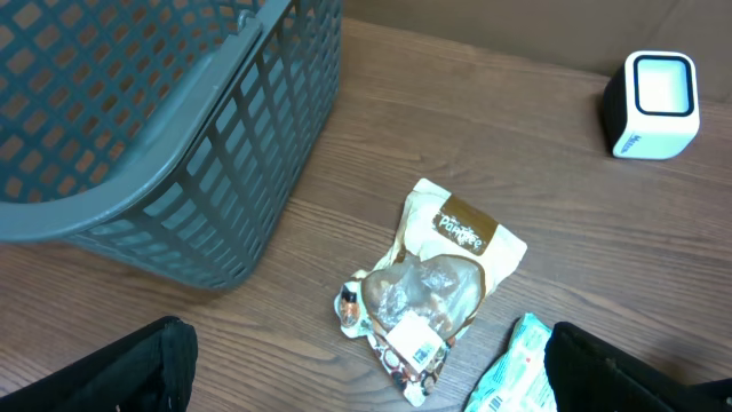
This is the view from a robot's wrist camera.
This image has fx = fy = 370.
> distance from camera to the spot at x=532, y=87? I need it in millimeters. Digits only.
586
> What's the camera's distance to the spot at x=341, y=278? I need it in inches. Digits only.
17.4
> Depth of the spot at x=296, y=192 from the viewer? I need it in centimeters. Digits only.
49.8
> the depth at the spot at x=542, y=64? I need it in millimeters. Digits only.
611
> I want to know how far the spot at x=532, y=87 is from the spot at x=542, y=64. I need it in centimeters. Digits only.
6.0
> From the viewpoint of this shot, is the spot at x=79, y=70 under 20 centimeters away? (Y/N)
N
